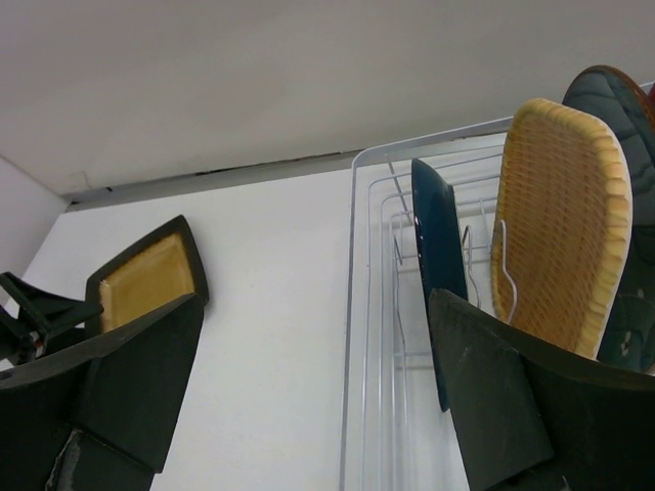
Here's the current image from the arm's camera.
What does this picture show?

A robot gripper's dark fingers reach over a white surface with a white wire rack holding upright items, including a dark blue plate and a yellow woven piece, while a dark-rimmed square dish with a tan center sits to the left.

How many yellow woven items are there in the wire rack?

One

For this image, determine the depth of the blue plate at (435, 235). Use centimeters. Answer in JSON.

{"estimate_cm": 29.4}

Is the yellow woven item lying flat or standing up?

Standing upright

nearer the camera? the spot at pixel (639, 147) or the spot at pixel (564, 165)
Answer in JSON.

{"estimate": "spot at pixel (639, 147)"}

